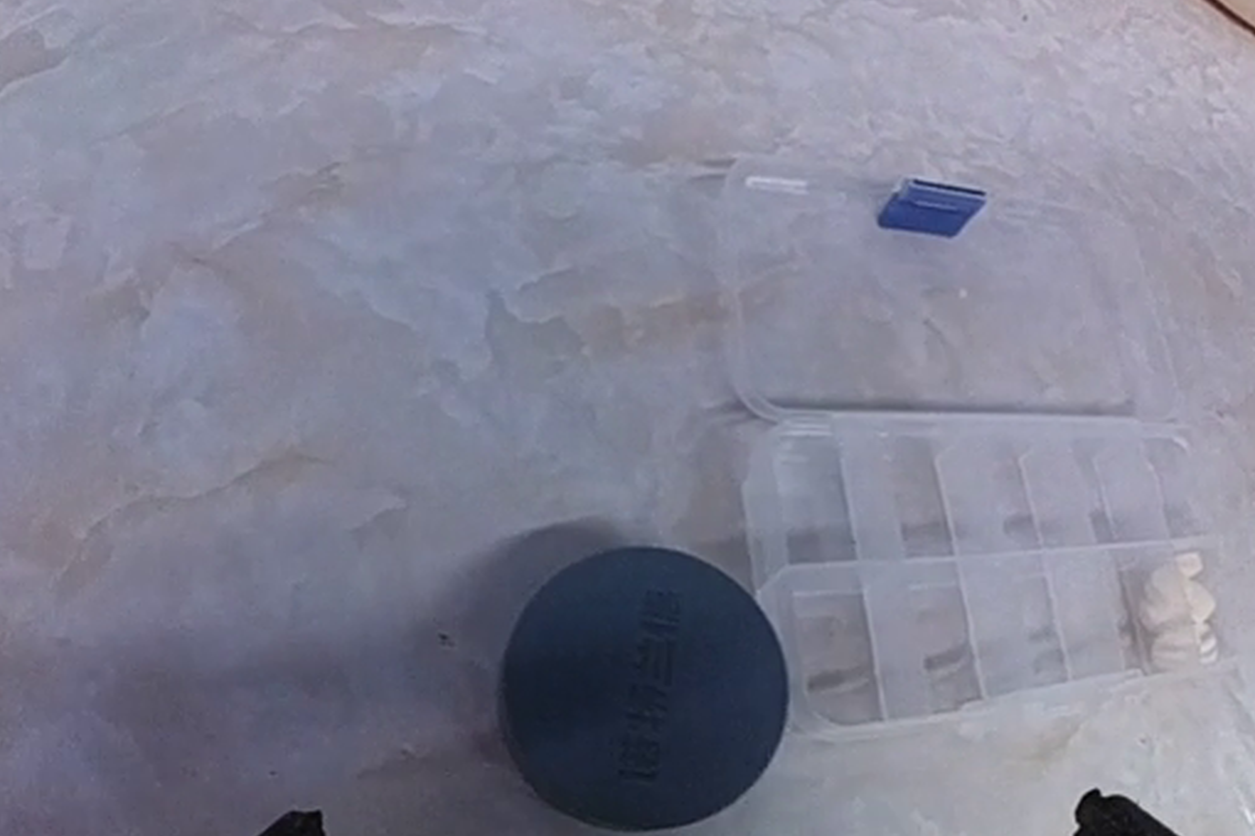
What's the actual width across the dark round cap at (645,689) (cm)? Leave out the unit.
5.0
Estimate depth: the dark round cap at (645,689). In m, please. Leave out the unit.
0.146
